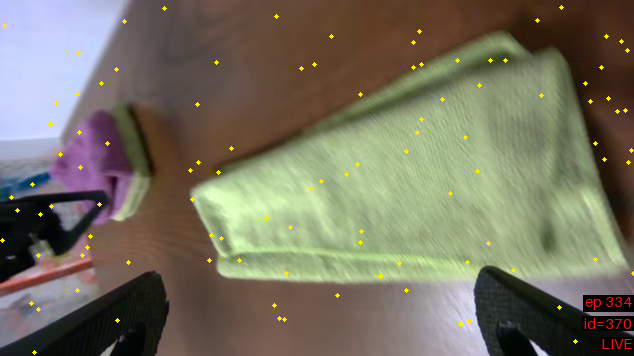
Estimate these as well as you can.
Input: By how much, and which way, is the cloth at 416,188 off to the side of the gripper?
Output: right by 5.3 cm
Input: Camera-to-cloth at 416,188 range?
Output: roughly 16.7 cm
